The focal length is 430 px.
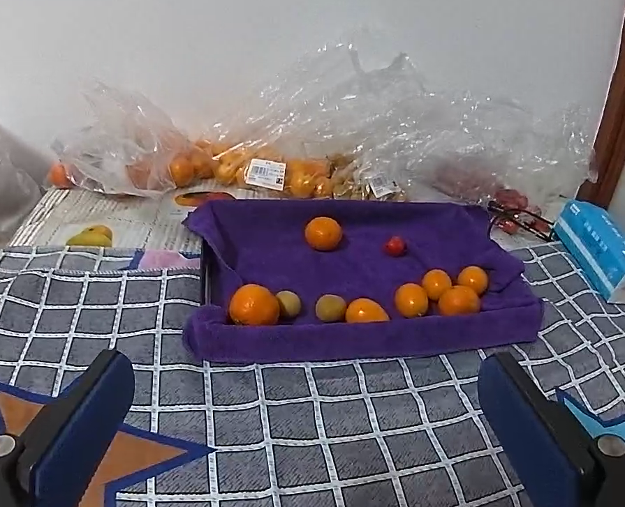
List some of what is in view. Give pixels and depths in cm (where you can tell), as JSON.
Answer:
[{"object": "red cherry tomato", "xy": [394, 245], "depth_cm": 48.5}, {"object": "orange star", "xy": [105, 475]}, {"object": "purple towel", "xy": [355, 342], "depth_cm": 35.9}]

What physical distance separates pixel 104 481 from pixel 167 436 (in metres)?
0.06

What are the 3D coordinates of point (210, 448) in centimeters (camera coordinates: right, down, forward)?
(-7.2, 13.9, 27.7)

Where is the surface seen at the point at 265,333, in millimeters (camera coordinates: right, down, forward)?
(-37, 65, 339)

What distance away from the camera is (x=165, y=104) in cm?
60.0

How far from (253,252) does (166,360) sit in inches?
6.71

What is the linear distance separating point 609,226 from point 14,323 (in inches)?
28.32

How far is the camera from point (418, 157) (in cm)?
55.2

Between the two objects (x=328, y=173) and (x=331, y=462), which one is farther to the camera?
(x=328, y=173)

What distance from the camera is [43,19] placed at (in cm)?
48.7

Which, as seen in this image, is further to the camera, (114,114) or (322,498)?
(114,114)

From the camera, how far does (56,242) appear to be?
43.9 cm

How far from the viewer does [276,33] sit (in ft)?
1.83

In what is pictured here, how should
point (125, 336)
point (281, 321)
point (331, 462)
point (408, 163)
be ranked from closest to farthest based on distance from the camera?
point (331, 462), point (125, 336), point (281, 321), point (408, 163)

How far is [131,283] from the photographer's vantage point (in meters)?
0.41

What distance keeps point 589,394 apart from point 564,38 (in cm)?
59.1

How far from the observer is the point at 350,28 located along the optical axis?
1.852ft

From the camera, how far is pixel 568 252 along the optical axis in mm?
529
